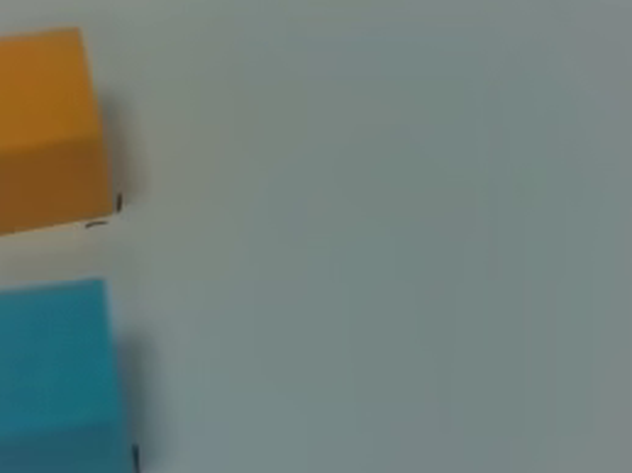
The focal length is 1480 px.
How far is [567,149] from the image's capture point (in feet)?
1.507

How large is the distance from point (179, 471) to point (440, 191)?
0.393 feet

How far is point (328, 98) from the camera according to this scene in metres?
0.467

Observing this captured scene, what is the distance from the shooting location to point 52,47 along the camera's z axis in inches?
16.53

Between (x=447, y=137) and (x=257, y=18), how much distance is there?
0.250ft

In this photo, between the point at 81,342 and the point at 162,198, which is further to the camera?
the point at 162,198

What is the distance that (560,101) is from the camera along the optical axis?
471 millimetres

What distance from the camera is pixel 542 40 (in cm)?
48.5

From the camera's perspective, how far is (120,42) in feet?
1.558

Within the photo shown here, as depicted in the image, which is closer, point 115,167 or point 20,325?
point 20,325

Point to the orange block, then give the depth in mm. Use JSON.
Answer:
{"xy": [20, 128], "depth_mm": 402}

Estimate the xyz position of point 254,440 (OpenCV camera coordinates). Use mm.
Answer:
(-16, 55, 398)

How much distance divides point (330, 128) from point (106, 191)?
2.98 inches

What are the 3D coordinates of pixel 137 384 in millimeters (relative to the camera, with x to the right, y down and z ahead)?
(-49, 40, 406)

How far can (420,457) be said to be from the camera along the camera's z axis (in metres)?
0.397

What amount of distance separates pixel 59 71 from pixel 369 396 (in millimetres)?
125

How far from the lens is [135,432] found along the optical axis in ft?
1.305
